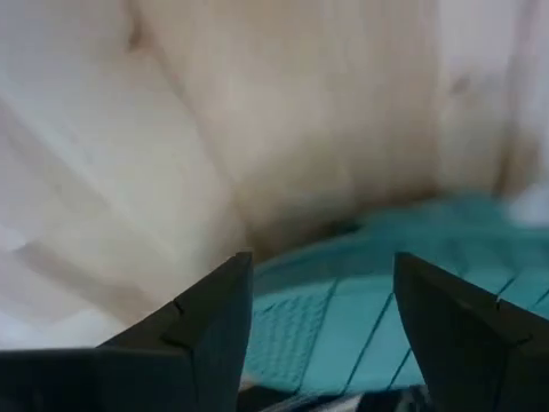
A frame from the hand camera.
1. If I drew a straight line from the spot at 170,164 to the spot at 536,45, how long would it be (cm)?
14.7 centimetres
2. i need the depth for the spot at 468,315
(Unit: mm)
66 millimetres
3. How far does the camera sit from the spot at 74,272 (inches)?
6.4 inches
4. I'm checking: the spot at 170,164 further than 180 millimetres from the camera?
no
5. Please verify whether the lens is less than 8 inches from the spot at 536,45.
yes
